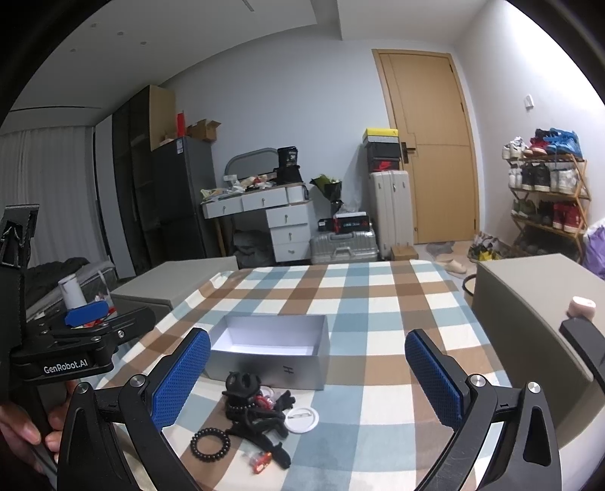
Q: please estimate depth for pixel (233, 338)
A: approx. 39.2 centimetres
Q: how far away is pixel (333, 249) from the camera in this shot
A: approx. 162.5 centimetres
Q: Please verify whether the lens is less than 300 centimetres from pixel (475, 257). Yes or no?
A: yes
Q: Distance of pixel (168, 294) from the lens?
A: approx. 55.6 centimetres
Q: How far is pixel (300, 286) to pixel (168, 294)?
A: approx. 36.9 centimetres
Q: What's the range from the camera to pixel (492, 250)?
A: approx. 141.9 centimetres
